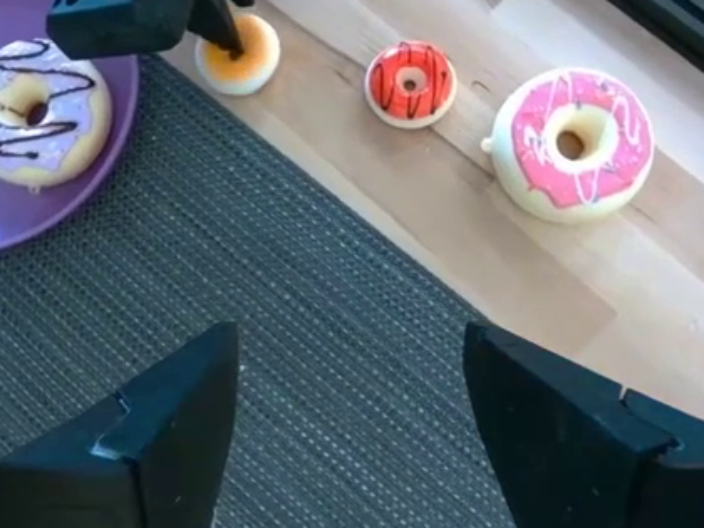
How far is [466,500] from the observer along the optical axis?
0.958ft

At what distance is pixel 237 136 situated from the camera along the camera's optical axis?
319 millimetres

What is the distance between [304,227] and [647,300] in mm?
193

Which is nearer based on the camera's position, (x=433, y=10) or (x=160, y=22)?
(x=160, y=22)

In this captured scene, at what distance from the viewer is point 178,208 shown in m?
0.312

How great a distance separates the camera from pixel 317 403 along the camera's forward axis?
0.298 metres

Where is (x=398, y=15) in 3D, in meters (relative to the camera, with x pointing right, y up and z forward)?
(0.027, 0.150, 0.332)

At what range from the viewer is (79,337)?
0.300m

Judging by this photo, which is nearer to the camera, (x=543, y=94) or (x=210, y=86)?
(x=543, y=94)

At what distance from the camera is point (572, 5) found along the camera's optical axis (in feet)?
1.095

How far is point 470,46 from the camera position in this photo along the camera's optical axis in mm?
329

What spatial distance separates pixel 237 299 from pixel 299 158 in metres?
0.089

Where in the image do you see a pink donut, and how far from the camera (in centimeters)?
[574,136], 30.8 centimeters

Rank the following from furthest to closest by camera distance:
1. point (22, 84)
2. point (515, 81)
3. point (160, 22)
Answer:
point (515, 81) > point (22, 84) > point (160, 22)

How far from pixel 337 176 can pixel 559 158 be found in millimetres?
119

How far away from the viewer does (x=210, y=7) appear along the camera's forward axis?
26.7 cm

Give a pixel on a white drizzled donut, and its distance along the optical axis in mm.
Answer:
(29, 111), 301 mm

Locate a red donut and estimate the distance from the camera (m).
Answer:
[411, 82], 0.315 m

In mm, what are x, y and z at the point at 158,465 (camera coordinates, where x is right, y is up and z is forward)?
(-22, -23, 61)

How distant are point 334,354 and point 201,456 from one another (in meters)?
0.225
